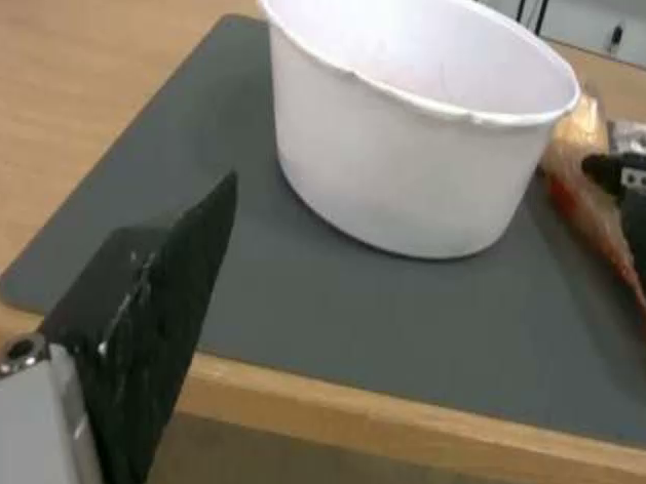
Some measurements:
The white bowl at (411,110) and the surface at (510,395) sit about 5.0 inches from each other.
From the look of it, the surface at (332,266) is 12.2 inches from the camera.
How much farther the surface at (167,112) is than the surface at (437,346) from the camera: 4.8 inches.
